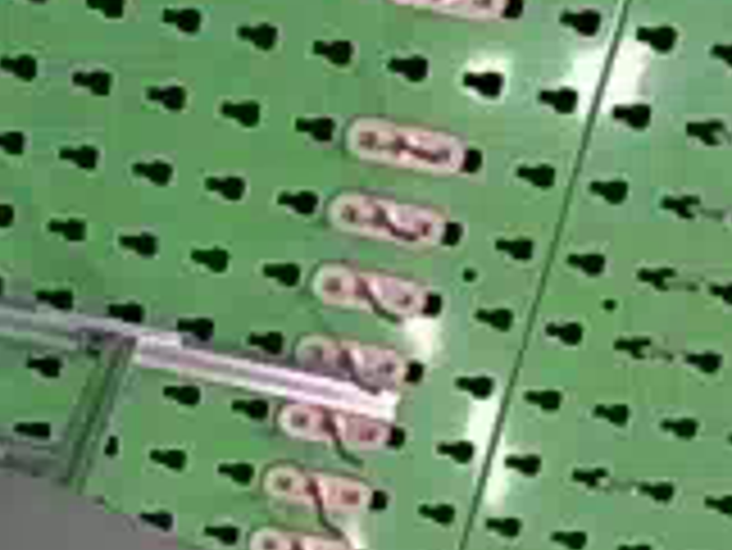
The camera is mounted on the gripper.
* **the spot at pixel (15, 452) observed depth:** 49.3 cm
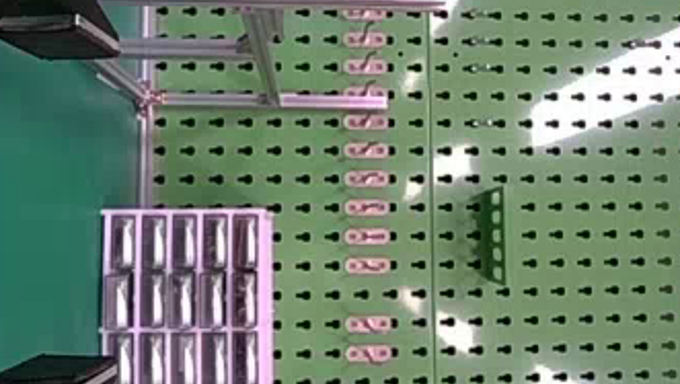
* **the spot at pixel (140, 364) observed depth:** 57.7 cm
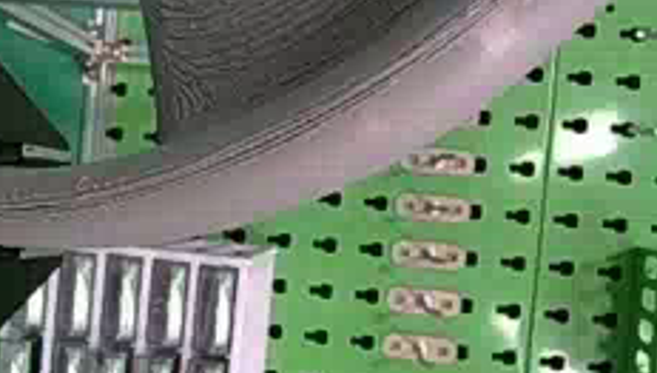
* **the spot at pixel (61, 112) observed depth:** 62.3 cm
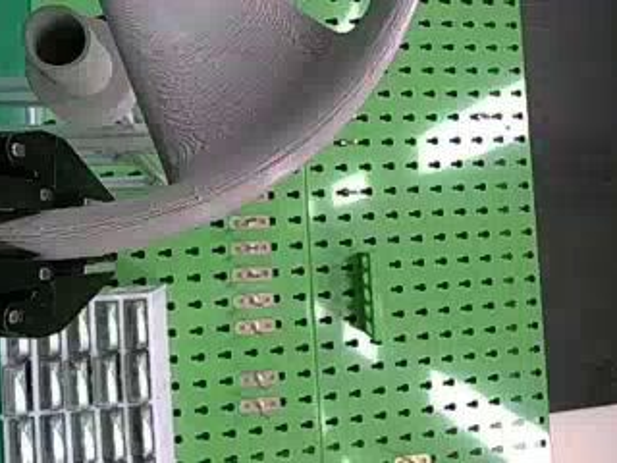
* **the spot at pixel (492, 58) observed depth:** 91.3 cm
